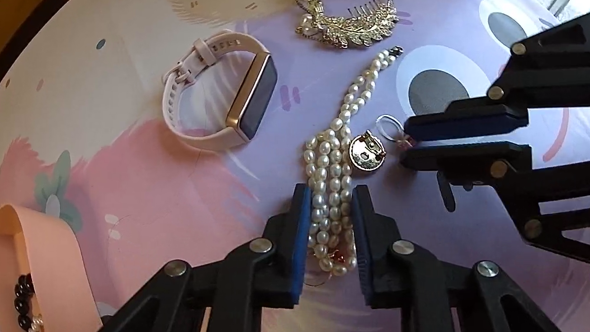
> The pink watch @ (x=249, y=106) doesn't move. Which way, right or left, does the charm @ (x=367, y=153) need to travel in the image to reach it?
A: left B: right
A
> Can you confirm whether the charm @ (x=367, y=153) is narrower than 3.8 cm?
A: No B: Yes
B
